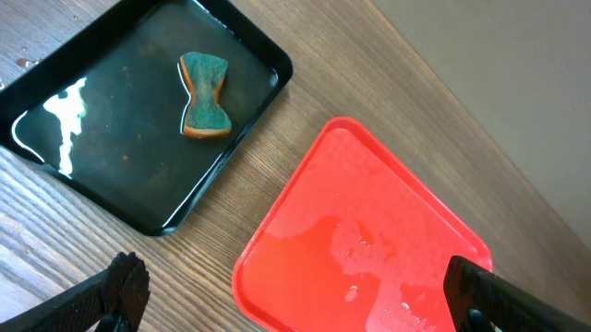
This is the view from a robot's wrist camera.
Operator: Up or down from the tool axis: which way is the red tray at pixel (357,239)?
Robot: down
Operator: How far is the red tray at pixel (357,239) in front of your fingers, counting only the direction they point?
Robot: 26.6 centimeters
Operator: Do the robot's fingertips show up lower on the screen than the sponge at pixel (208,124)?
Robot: yes
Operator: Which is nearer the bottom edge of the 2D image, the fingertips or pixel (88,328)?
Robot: pixel (88,328)
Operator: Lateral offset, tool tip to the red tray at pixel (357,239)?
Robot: 8.8 centimeters to the right
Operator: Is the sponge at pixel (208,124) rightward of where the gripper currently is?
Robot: no
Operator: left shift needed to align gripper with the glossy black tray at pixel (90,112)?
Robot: yes
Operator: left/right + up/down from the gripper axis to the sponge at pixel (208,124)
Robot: 9.6 centimeters to the left, 3.1 centimeters down
